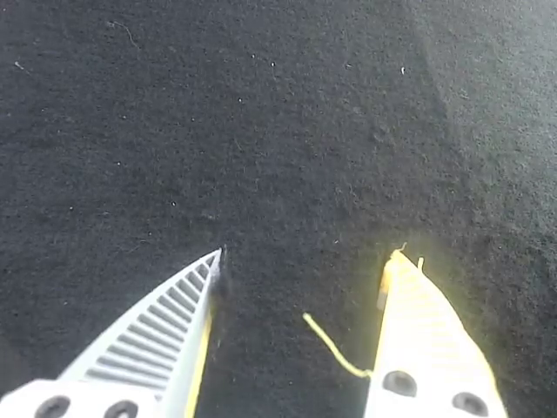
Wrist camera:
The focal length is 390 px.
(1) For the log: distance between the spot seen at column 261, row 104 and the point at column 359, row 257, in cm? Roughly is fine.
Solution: 10
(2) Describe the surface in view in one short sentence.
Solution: It is a dark, fabric-like surface dotted with small bits of pale lint.
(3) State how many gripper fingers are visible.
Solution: Two fingers
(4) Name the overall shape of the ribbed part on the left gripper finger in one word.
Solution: Triangular
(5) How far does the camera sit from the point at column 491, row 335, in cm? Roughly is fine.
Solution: 21
